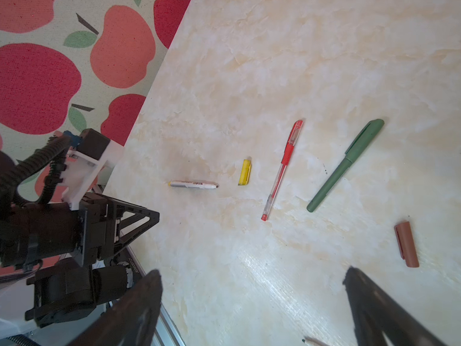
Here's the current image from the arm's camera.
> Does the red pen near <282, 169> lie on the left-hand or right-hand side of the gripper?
right
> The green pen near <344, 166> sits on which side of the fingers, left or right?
right
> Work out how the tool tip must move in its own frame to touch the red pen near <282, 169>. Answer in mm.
44 mm to the right; 51 mm down; 210 mm forward
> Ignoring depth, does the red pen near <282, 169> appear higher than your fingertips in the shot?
yes
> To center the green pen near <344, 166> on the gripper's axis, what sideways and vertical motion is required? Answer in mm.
116 mm to the right; 27 mm down
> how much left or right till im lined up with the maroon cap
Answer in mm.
162 mm to the right
